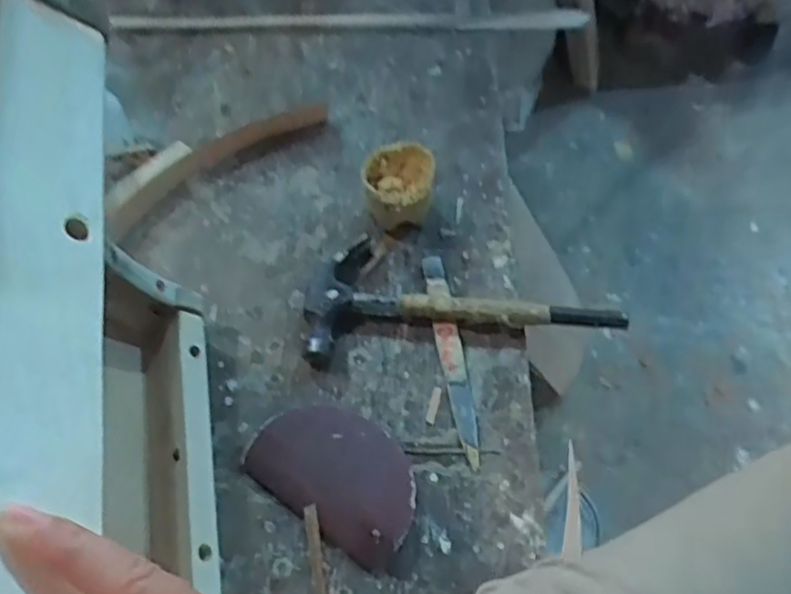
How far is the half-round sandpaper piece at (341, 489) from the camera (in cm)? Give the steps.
Edge pixels: (248, 449), (397, 574)
Physical span parallel to the image plane ≈ 13.2 cm
Apparent span = √((397 - 248)² + (574 - 449)²) = 194 px
Focal length ≈ 700 px
Distance = focal length · physical span / apparent span = 700 · 13.2 / 194 = 47.6 cm
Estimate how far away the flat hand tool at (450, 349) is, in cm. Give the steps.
Edge pixels: (428, 256), (477, 470)
Physical span parallel to the image plane ≈ 16.4 cm
Apparent span = √((477 - 428)² + (470 - 256)²) = 220 px
Distance = focal length · physical span / apparent span = 700 · 16.4 / 220 = 52.2 cm
